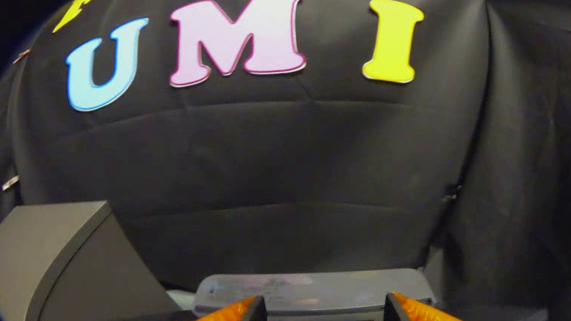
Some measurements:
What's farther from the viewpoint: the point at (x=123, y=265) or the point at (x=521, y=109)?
point at (x=521, y=109)

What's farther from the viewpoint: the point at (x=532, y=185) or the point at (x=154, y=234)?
point at (x=154, y=234)

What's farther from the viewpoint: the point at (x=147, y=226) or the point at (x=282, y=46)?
point at (x=147, y=226)

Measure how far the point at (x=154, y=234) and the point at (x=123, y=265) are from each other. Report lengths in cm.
68.0

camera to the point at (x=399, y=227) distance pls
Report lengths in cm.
82.6

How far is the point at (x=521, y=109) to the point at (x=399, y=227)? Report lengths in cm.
67.6

